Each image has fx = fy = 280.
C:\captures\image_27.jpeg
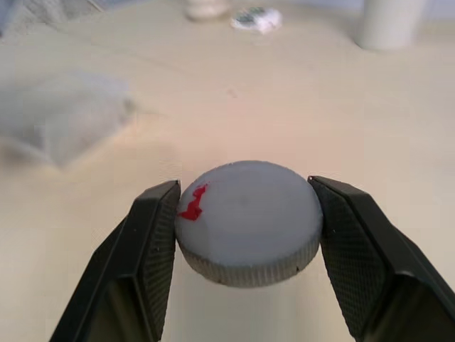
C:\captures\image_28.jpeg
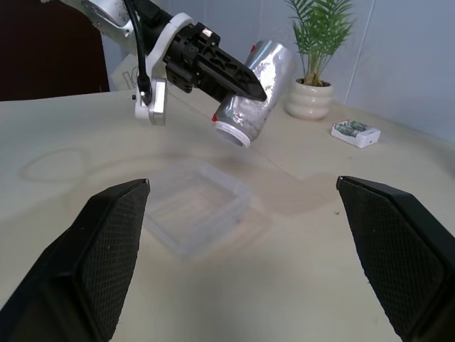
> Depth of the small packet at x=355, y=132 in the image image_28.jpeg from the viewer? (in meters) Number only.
0.548
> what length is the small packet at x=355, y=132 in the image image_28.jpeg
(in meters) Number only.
0.091
